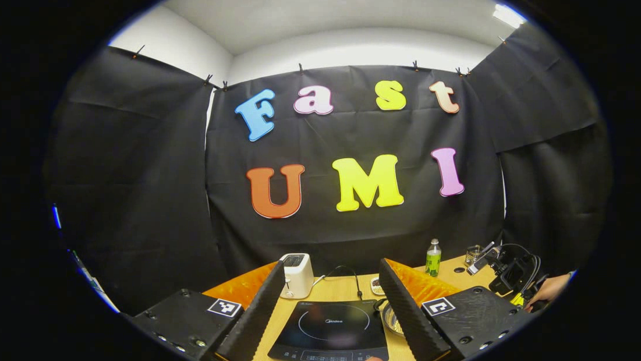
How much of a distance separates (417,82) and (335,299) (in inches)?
55.81

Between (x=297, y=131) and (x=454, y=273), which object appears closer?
(x=454, y=273)

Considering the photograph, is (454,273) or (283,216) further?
(283,216)

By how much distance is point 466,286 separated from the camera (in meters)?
0.41

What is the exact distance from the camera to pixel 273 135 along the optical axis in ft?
3.19

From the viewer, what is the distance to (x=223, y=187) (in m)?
0.95

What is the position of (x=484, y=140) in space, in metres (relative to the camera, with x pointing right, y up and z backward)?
(0.967, 0.276, -0.759)

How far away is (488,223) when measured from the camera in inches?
26.27

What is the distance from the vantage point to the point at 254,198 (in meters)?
0.93

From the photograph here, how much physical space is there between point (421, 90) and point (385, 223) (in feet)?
3.15

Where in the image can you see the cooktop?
(328, 331)

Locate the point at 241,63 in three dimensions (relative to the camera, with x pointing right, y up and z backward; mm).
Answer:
(-898, 1443, -1524)

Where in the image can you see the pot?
(393, 318)

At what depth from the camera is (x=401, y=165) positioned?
882mm

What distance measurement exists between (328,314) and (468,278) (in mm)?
571

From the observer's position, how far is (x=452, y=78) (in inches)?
35.06

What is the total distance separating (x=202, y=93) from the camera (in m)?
0.92

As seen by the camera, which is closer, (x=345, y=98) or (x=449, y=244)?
(x=449, y=244)

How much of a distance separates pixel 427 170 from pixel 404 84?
651 mm
